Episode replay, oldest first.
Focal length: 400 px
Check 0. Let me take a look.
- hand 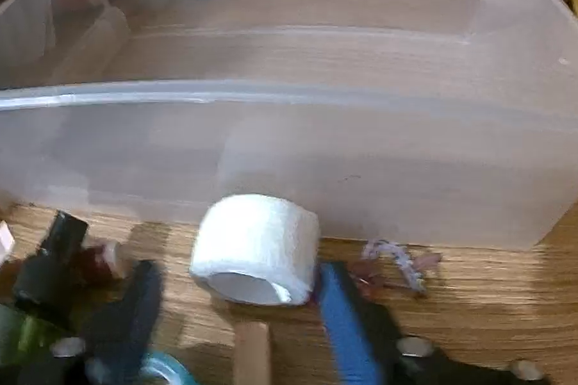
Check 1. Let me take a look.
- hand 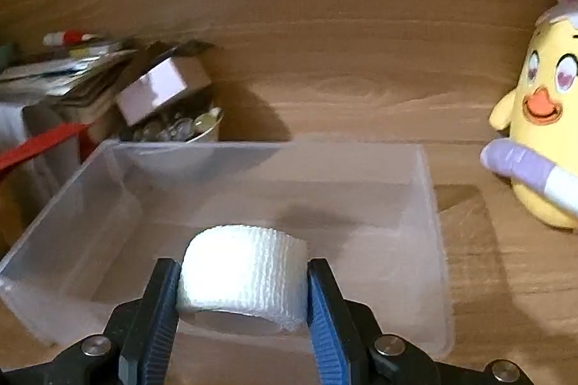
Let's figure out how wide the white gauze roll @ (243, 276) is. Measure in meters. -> 0.036 m
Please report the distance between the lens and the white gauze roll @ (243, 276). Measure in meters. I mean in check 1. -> 0.101 m
